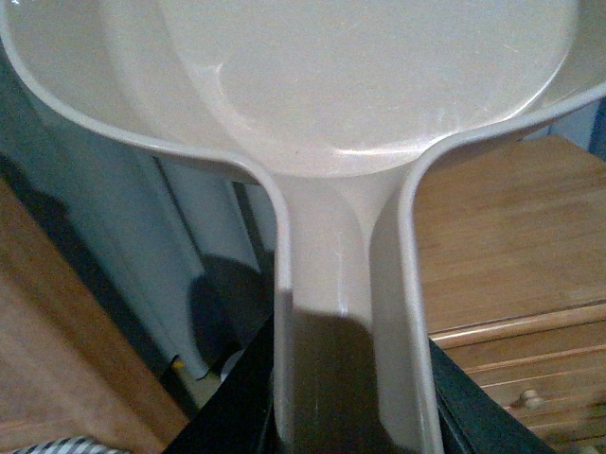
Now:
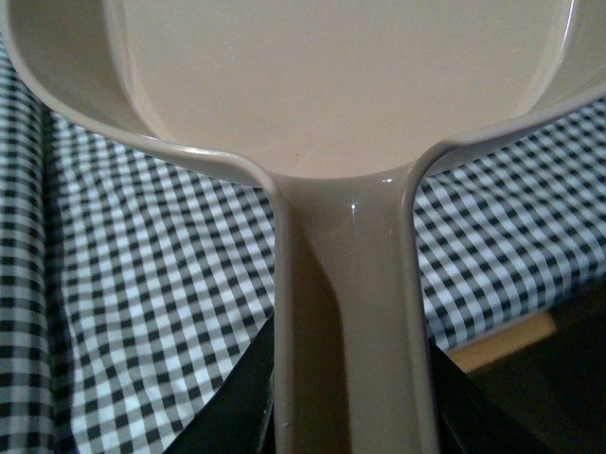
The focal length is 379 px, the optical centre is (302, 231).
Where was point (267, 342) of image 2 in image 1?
on the gripper
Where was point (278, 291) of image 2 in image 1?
moved
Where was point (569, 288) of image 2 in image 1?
out of view
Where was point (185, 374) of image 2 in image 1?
out of view
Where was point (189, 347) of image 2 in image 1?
out of view
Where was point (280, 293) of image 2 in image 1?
moved
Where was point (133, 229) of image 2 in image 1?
hidden
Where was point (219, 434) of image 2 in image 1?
on the gripper
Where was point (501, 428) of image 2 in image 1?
on the gripper
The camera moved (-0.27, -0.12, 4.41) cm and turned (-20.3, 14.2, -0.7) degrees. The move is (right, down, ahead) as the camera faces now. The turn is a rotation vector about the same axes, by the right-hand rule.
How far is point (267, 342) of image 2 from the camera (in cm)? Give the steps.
Same point in image 1: it moves with the camera, so can't triangulate
Depth by eye ≈ 7.8 cm
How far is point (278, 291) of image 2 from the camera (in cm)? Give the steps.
Same point in image 1: it moved, so can't triangulate
Depth by eye ≈ 7.3 cm
